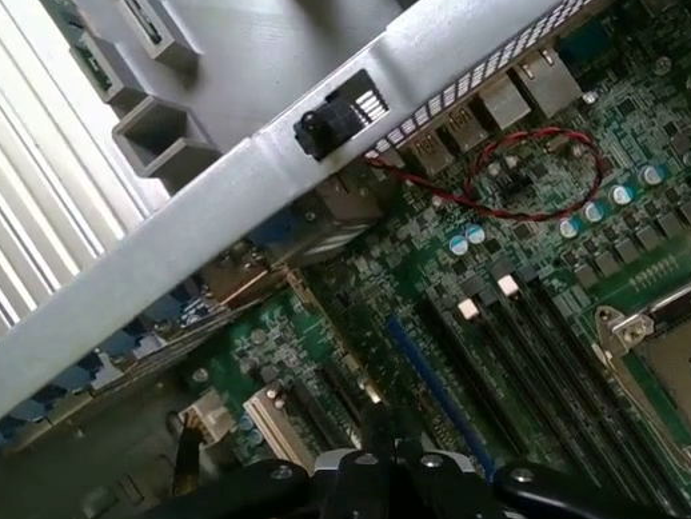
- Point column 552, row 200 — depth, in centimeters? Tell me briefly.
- The distance from the camera to point column 552, row 200 is 24.5 cm.
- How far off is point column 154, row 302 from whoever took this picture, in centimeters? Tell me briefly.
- The z-distance from the camera to point column 154, row 302 is 12.3 cm.
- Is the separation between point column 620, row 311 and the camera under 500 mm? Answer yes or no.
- Yes
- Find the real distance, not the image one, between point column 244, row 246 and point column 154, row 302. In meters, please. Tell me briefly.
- The estimated distance from point column 154, row 302 to point column 244, row 246 is 0.040 m.
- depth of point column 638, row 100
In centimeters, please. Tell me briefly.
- The depth of point column 638, row 100 is 23.5 cm.
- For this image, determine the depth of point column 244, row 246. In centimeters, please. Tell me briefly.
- Along the camera's viewing axis, point column 244, row 246 is 15.7 cm out.
